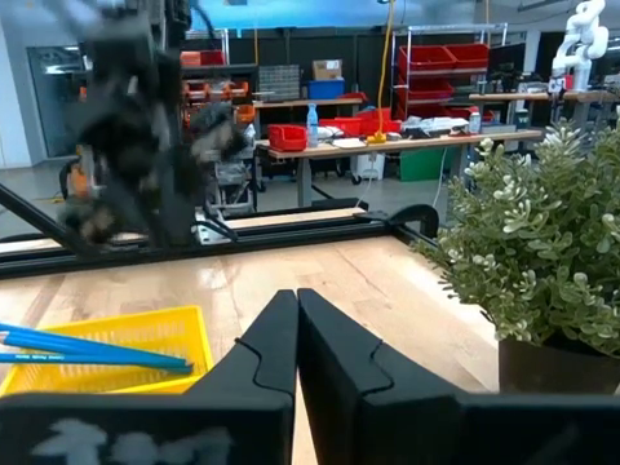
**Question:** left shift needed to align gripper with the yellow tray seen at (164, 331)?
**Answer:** Yes

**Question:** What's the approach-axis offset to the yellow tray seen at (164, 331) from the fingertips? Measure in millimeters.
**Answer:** 235 mm

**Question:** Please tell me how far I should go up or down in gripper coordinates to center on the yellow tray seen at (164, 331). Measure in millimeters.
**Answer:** Down by 164 mm

